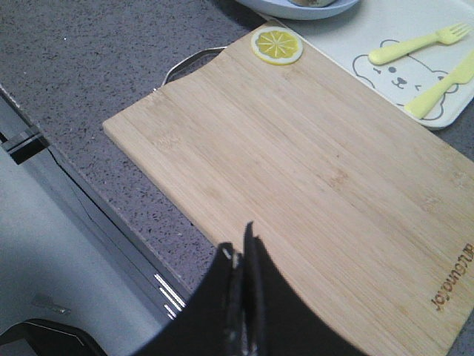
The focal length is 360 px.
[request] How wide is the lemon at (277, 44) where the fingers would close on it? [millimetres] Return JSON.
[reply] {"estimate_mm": 58}
